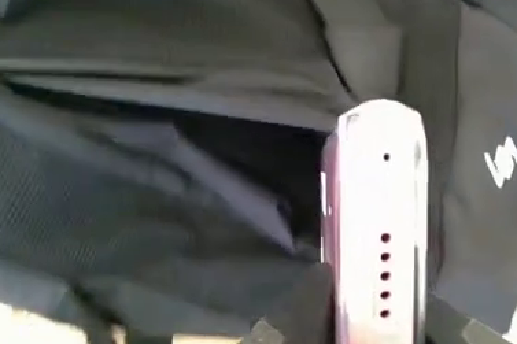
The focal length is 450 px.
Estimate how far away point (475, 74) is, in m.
0.283
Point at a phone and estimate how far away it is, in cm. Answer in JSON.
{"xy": [375, 155], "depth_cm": 6.8}
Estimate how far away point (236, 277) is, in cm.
24.9
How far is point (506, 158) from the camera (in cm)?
27.4
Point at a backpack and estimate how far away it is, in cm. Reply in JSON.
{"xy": [113, 95], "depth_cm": 21.1}
